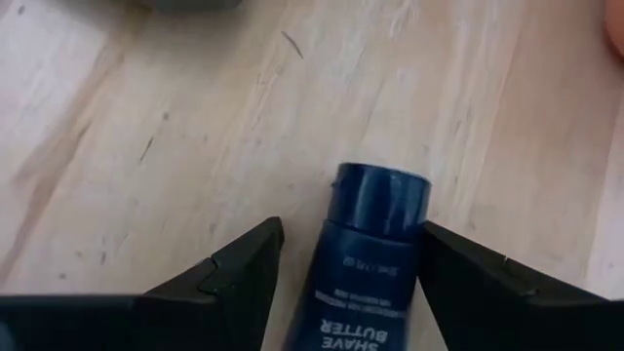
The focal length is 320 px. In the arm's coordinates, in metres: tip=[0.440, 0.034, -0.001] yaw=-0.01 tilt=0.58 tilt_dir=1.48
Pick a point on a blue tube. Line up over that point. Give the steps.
Blue tube: at (366, 255)
Where the gripper would land: (344, 231)
Error right in the picture ≈ 0.001 m
Error up in the picture ≈ -0.007 m
Picture right, in the arm's axes = (cos(yaw), sin(yaw)) = (cos(-0.01), sin(-0.01)) = (1.000, -0.010)
Picture up, in the arm's axes = (-sin(yaw), cos(yaw)) = (0.010, 1.000)
Move = error right × picture right + error up × picture up = 0.001 × (1.000, -0.010) + (-0.007) × (0.010, 1.000) = (0.001, -0.007) m
Goal = tip + move = (0.440, 0.034) + (0.001, -0.007) = (0.441, 0.027) m
Distance to move = √(0.001² + (-0.007)²) = 0.007 m
Already lined up (within 0.02 m)? 0.007 < 0.02, so yes
